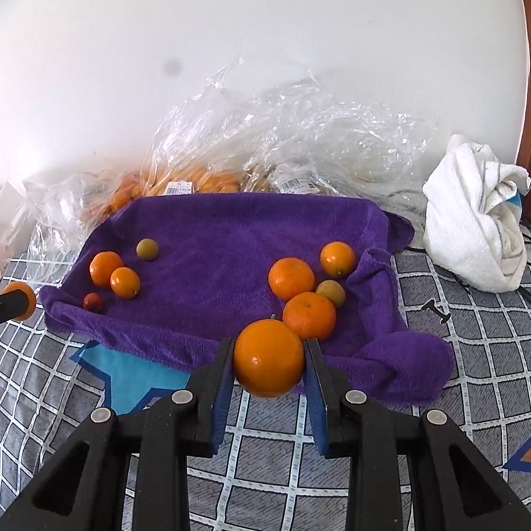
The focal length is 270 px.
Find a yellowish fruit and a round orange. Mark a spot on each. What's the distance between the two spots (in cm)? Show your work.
Yellowish fruit: pixel (330, 289), depth ~ 22.2 cm
Round orange: pixel (269, 359), depth ~ 9.9 cm
Difference in the image plane ~ 5.5 cm
Depth difference = 22.2 - 9.9 = 12.3 cm
Straight-line distance = sqrt(difference in the image plane**2 + depth difference**2) = sqrt(5.5**2 + 12.3**2) = 13.5 cm
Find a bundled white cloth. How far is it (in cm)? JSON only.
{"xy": [473, 238], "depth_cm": 20.1}
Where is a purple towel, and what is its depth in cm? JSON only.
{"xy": [206, 285], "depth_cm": 26.7}
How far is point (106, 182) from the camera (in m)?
0.388
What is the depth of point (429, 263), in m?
0.254
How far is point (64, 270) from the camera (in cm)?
31.8
